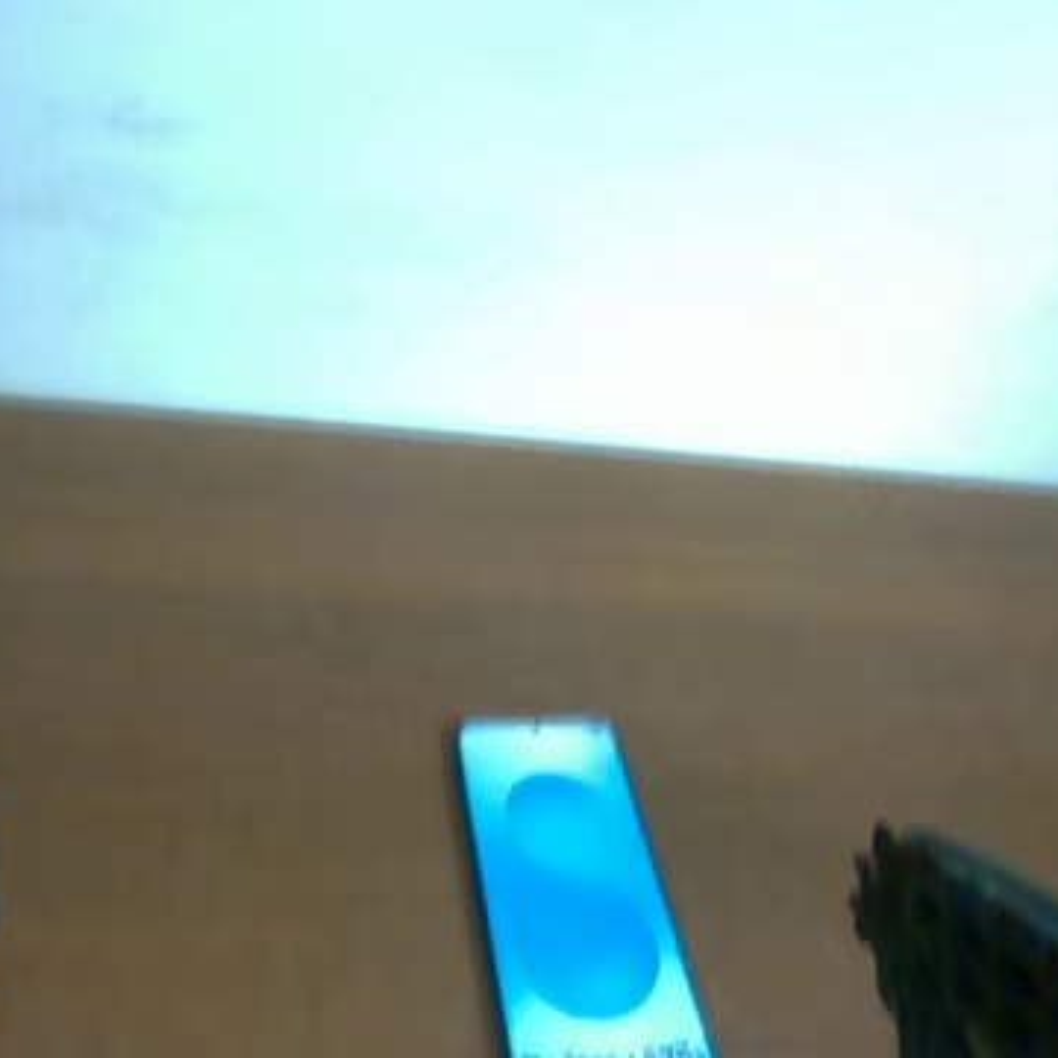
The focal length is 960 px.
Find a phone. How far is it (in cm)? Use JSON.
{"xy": [580, 927], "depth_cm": 36.2}
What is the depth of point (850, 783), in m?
0.446
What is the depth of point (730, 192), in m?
0.526
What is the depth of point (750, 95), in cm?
49.1
